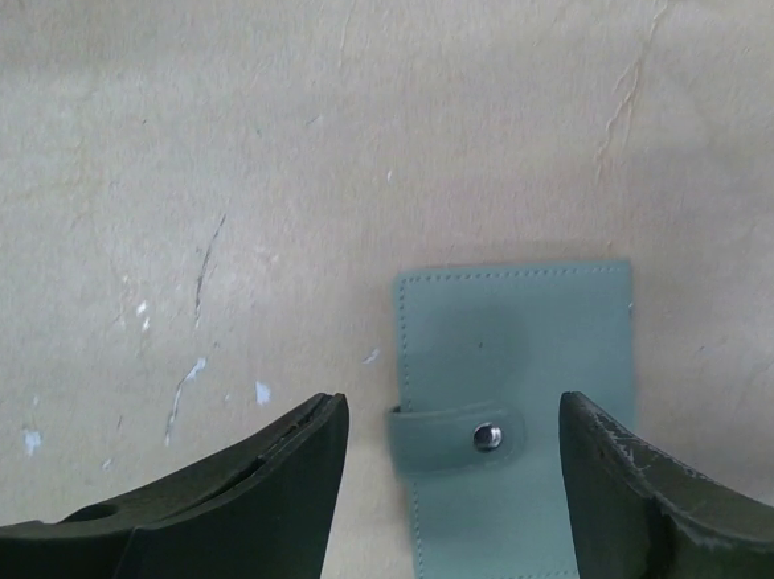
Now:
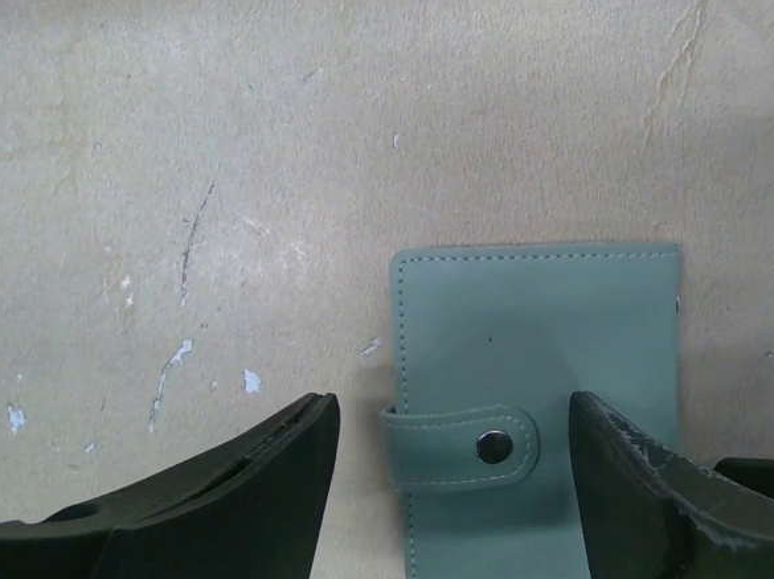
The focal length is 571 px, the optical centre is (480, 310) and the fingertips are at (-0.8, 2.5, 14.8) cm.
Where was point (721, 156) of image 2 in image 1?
[659, 186]
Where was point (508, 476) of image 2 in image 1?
[500, 461]
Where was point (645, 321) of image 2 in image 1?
[605, 326]
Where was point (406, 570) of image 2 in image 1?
[412, 551]
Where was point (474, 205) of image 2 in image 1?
[458, 231]
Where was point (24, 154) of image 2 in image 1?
[42, 192]
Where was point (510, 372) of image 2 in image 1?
[498, 372]
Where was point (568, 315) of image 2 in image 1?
[544, 323]
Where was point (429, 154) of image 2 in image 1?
[418, 188]
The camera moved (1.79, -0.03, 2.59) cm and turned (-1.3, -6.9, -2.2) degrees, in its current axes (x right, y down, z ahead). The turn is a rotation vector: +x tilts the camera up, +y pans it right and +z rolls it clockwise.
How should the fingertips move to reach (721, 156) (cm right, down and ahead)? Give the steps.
In image 1: (659, 186)
Lens distortion: small, but the shift is too small to rely on once the turn is undone
Estimated depth ≈ 15.9 cm
Right of the camera = (x - centre x) × depth / focal length = (721 - 480) × 15.9 / 571 = 6.7 cm
Down from the camera = (y - centre y) × depth / focal length = (156 - 310) × 15.9 / 571 = -4.3 cm
Offset = (right, down, depth) - fingertips = (6.7, -4.3, 15.9) - (-0.8, 2.5, 14.8) = (7.5, -6.8, 1.1) cm
Between the fingers? no
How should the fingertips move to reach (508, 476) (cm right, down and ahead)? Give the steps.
In image 1: (500, 461)
Lens distortion: small
With the camera's turn undone = (500, 461) rotated by (1.3, 6.9, 2.2) degrees = (564, 451)
Shift in x = 564 - 508 = 56 px
Pixels from centre = 564 - 480 = 84 px
Depth = (focal length × move right - pixels from centre × move ahead) / shift = (571 × 1.79 - 84 × 2.59) / 56 = (1022.09 - 217.56) / 56 = 804.53 / 56 = 14.4 cm
Right of the camera = (x - centre x) × depth / focal length = (508 - 480) × 14.4 / 571 = 0.7 cm
Down from the camera = (y - centre y) × depth / focal length = (476 - 310) × 14.4 / 571 = 4.2 cm
Offset = (right, down, depth) - fingertips = (0.7, 4.2, 14.4) - (-0.8, 2.5, 14.8) = (1.5, 1.7, -0.4) cm
Between the fingers? yes
